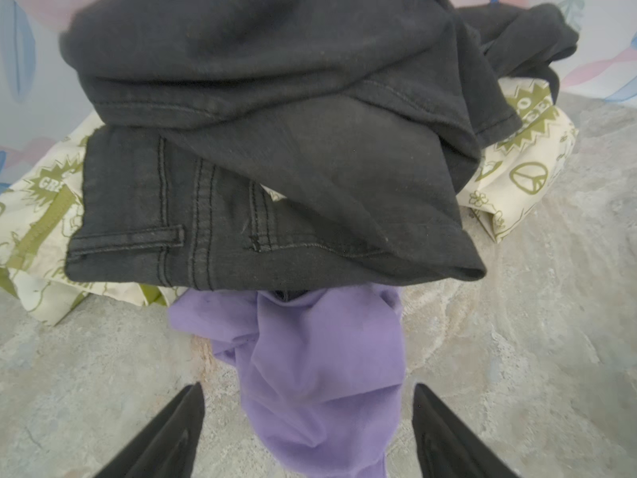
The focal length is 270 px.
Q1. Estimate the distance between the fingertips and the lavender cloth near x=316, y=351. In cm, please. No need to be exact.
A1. Around 5 centimeters to the lavender cloth near x=316, y=351.

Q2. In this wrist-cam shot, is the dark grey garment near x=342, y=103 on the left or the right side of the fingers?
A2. My answer: right.

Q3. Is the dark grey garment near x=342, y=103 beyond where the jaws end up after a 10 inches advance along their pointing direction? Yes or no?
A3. No

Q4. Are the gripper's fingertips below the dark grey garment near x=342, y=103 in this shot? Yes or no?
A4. Yes.

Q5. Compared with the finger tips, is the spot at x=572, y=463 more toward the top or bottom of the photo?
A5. The spot at x=572, y=463 is closer to the bottom edge than the finger tips.

